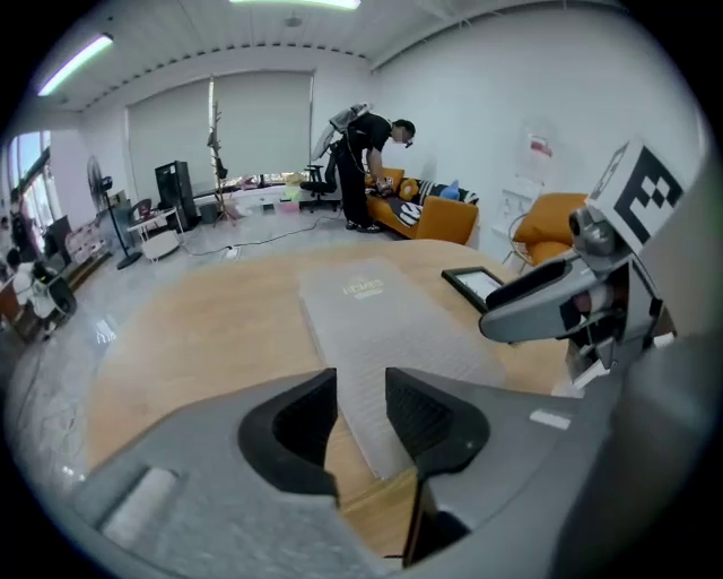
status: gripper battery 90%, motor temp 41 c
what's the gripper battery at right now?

the gripper battery is at 90%.

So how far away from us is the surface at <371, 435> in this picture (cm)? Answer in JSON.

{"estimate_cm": 12.9}

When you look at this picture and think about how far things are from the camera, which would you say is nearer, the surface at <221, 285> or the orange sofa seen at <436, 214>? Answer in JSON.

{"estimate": "surface at <221, 285>"}

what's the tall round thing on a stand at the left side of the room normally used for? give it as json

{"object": "standing fan", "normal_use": "blowing air to cool people or a room"}

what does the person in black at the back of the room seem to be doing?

bending over and handling something on the sofa

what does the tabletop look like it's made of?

wood, or something wood-look

